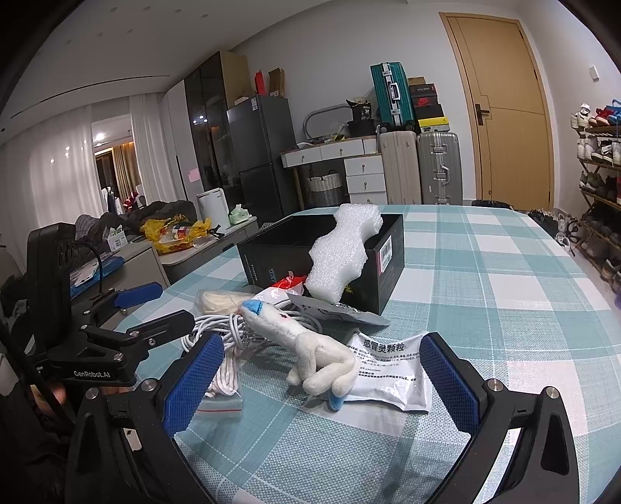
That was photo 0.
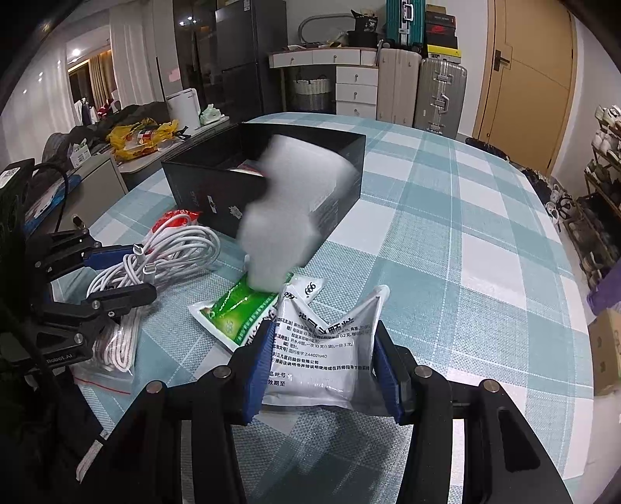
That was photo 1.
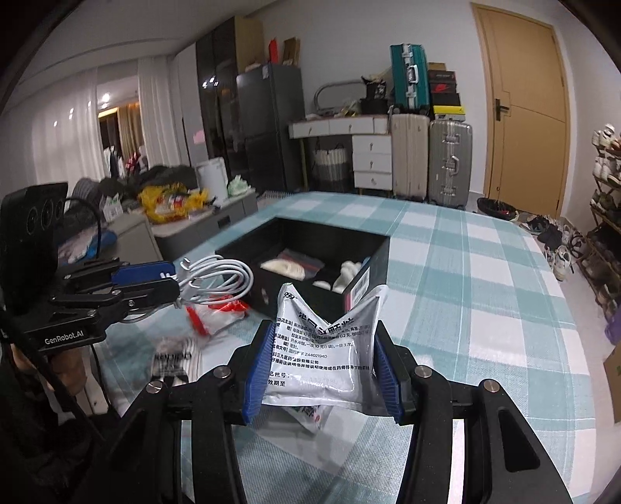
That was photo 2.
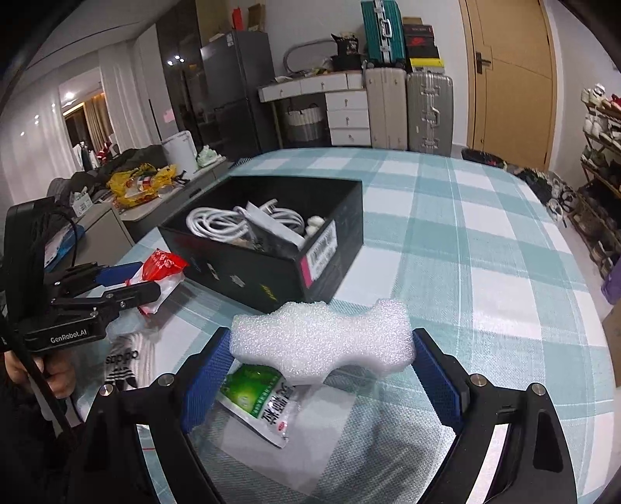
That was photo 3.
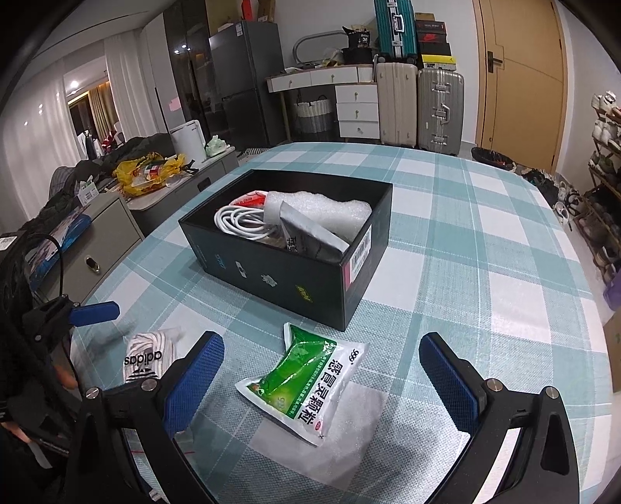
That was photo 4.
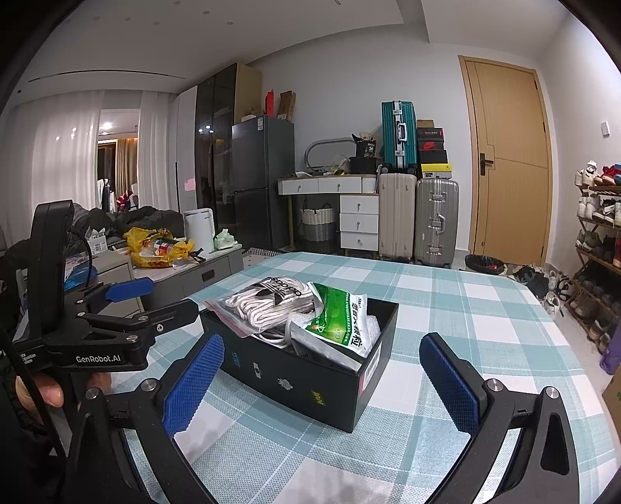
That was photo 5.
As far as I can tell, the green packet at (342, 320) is 20 cm from the camera.
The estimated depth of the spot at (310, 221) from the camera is 217 cm.
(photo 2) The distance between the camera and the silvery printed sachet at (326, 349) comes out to 12 cm.
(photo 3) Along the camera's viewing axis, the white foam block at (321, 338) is 11 cm out.
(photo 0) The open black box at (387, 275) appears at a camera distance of 24 cm.
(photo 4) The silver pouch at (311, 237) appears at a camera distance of 15 cm.
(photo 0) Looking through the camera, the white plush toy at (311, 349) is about 14 cm away.
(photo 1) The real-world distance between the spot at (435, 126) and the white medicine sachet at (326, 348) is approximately 188 cm.
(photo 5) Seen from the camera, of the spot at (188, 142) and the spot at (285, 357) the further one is the spot at (188, 142).
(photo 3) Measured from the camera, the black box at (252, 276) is 17 cm away.
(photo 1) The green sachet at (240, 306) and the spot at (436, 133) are 189 cm apart.
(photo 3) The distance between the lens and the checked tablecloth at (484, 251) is 22 cm.
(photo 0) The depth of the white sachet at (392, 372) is 16 cm.
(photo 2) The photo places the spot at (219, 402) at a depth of 6 cm.
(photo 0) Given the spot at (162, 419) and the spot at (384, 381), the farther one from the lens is the spot at (384, 381).
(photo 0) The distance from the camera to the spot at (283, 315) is 16 cm.
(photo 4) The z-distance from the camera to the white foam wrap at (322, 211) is 19 cm.
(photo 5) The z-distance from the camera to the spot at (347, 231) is 207 cm.
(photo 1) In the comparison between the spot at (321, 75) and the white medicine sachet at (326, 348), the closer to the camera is the white medicine sachet at (326, 348).
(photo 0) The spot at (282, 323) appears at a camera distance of 15 cm.
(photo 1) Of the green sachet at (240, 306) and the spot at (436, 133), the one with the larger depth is the spot at (436, 133).
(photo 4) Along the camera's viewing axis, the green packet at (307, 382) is 15 cm out.
